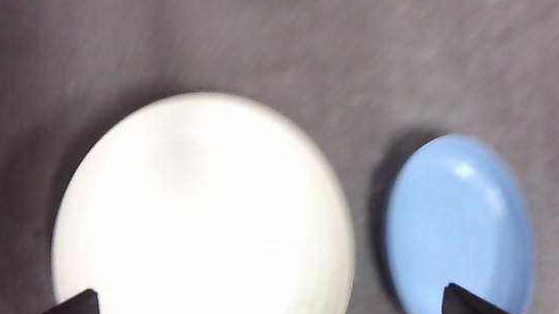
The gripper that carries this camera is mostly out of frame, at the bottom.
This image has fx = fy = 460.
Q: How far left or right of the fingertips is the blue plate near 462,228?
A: right: 0.181 m
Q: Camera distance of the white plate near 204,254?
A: roughly 0.313 m
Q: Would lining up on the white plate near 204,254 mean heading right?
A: no
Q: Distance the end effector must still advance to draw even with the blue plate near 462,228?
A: roughly 0.301 m
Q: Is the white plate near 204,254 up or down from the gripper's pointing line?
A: down
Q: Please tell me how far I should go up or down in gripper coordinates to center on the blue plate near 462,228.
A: down: 0.123 m
